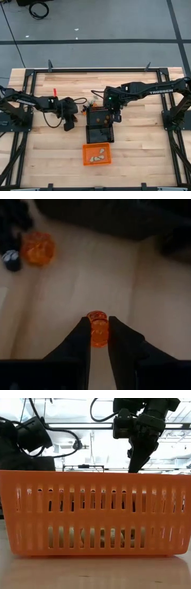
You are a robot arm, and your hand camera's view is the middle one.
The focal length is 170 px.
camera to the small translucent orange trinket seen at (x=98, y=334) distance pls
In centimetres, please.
10.6
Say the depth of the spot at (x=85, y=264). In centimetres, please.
13.8
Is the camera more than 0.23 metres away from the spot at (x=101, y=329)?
No.
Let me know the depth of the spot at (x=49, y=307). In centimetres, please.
12.3
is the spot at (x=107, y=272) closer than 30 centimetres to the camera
Yes.
